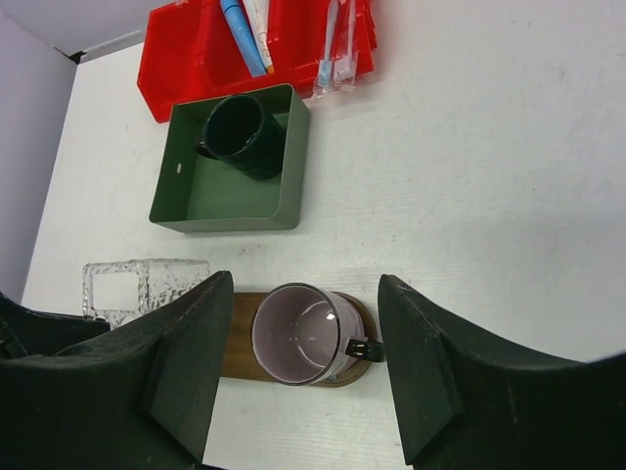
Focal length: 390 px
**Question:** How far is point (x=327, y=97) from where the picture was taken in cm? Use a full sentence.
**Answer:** Seen from the camera, point (x=327, y=97) lies at a depth of 54 cm.

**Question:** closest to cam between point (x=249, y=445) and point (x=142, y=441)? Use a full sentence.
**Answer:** Out of point (x=249, y=445) and point (x=142, y=441), closest to the camera is point (x=142, y=441).

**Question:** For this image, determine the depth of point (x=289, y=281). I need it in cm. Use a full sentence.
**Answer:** Point (x=289, y=281) is at a depth of 48 cm.

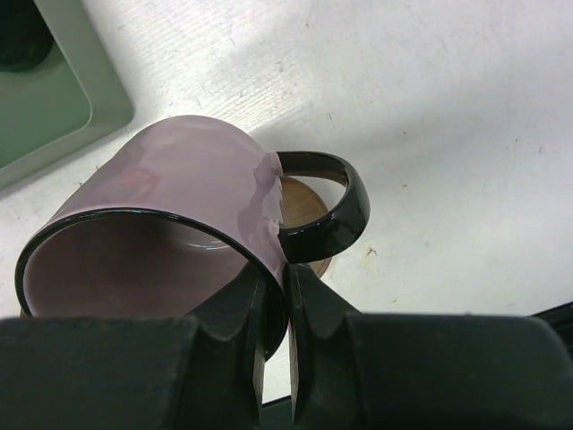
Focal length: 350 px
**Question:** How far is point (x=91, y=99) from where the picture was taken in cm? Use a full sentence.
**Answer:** Seen from the camera, point (x=91, y=99) lies at a depth of 23 cm.

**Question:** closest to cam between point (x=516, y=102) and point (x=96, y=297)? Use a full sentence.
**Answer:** Out of point (x=516, y=102) and point (x=96, y=297), closest to the camera is point (x=96, y=297).

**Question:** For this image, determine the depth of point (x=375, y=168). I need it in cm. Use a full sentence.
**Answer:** Point (x=375, y=168) is at a depth of 28 cm.

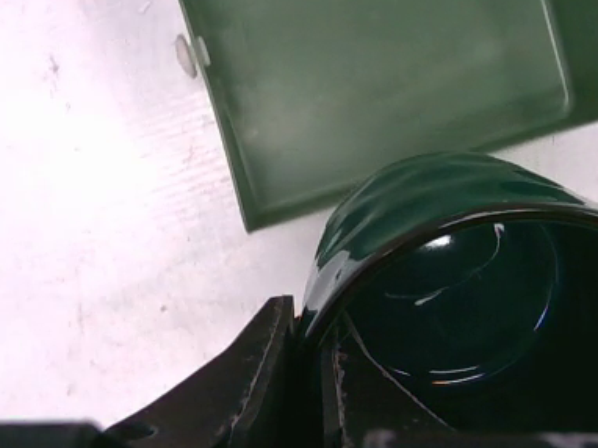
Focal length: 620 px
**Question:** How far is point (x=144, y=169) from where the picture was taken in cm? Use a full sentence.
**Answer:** Seen from the camera, point (x=144, y=169) lies at a depth of 35 cm.

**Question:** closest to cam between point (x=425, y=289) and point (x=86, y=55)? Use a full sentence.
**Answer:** Out of point (x=425, y=289) and point (x=86, y=55), closest to the camera is point (x=425, y=289).

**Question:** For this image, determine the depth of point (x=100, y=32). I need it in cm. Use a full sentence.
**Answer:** Point (x=100, y=32) is at a depth of 34 cm.

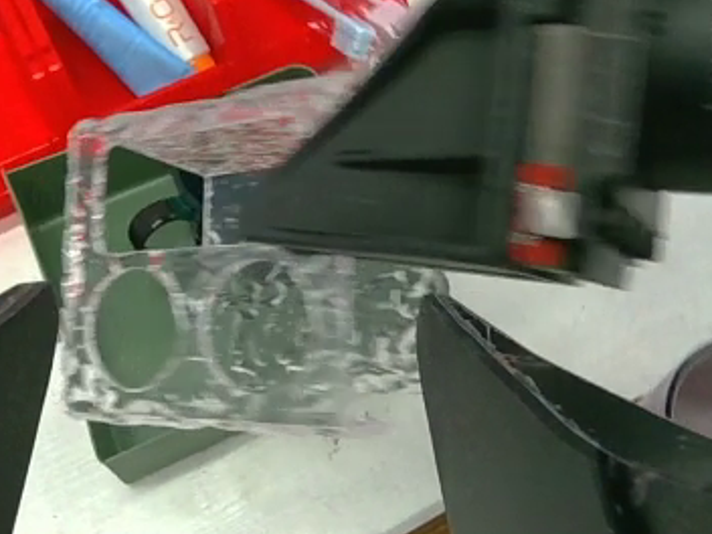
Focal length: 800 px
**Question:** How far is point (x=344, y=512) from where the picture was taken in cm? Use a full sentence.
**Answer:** Seen from the camera, point (x=344, y=512) lies at a depth of 43 cm.

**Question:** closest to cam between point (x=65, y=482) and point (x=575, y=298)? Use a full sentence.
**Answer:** Out of point (x=65, y=482) and point (x=575, y=298), closest to the camera is point (x=65, y=482).

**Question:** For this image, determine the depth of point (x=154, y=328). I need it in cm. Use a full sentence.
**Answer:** Point (x=154, y=328) is at a depth of 23 cm.

